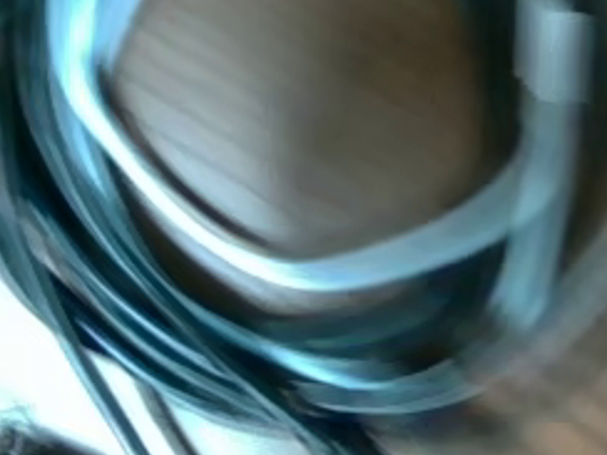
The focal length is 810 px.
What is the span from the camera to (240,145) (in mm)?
176

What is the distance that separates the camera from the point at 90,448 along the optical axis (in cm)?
19.0

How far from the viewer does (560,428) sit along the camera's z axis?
0.606ft

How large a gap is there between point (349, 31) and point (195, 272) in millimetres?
63

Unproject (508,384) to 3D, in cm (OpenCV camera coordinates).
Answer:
(4.7, 3.6, 18.3)

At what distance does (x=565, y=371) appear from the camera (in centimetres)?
18.2

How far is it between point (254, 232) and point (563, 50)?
0.253ft

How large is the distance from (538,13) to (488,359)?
0.252ft

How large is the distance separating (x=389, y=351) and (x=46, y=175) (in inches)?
3.36

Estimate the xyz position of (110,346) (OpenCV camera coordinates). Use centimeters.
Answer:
(-4.3, 2.7, 18.5)

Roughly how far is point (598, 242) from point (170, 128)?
9.7 centimetres

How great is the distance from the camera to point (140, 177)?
0.584 ft

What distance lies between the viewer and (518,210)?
0.578 feet

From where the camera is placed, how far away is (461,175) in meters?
0.175

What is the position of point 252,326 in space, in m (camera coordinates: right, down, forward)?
(-0.011, 0.022, 0.183)

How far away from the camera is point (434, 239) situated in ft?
0.584

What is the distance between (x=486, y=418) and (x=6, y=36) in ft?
0.445

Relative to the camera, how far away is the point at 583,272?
0.178 m
